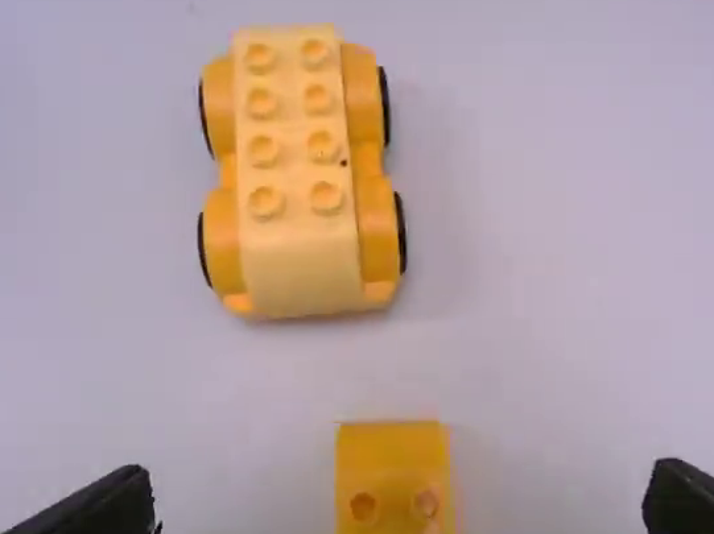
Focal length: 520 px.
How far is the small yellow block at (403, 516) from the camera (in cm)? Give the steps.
Actual span ≈ 3.0 cm
Endpoints: (335, 516), (454, 516)
Span in the image = 454 − 335 = 119 px
Distance from the camera = focal length × actual span ÷ span in the image = 520 × 3.0 ÷ 119 = 13.1 cm
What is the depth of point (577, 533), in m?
0.157
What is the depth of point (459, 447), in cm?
16.2
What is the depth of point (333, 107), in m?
0.150
